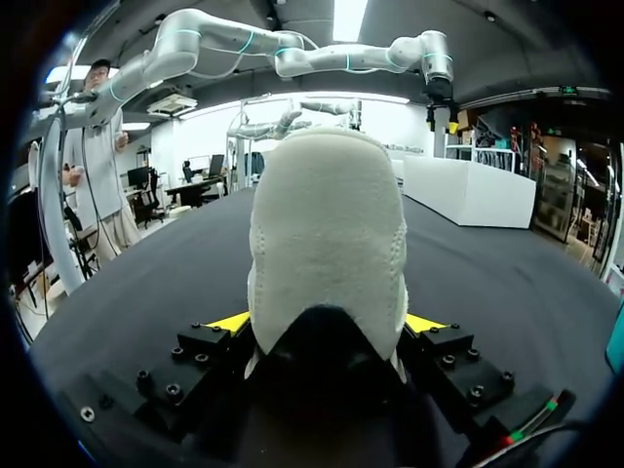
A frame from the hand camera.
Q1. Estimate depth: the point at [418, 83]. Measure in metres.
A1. 3.413 m.

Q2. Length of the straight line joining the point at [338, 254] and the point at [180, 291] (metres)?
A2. Approximately 0.195 m.

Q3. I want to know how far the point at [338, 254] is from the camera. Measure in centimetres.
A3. Maybe 6.5 cm.

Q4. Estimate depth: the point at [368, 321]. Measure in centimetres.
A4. The point at [368, 321] sits about 6.9 cm away.

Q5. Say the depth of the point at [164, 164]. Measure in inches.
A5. Depth: 156.6 in.

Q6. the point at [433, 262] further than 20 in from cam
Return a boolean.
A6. False

